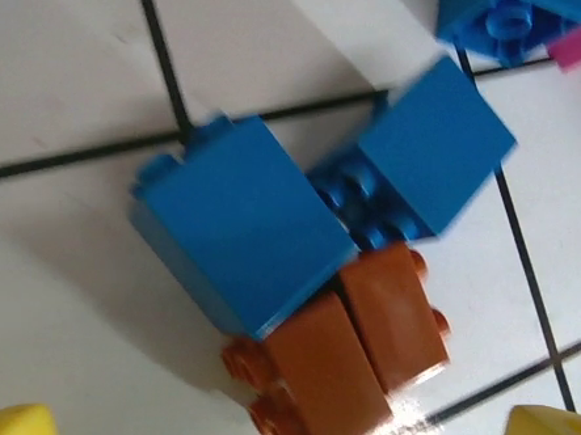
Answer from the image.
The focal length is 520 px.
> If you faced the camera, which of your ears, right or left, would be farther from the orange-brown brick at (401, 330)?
right
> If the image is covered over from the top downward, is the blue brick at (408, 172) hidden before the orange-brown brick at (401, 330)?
yes
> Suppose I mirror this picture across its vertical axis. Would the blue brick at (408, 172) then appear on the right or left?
left
